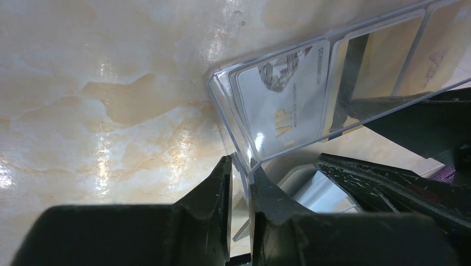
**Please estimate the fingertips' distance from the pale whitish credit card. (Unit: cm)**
5 centimetres

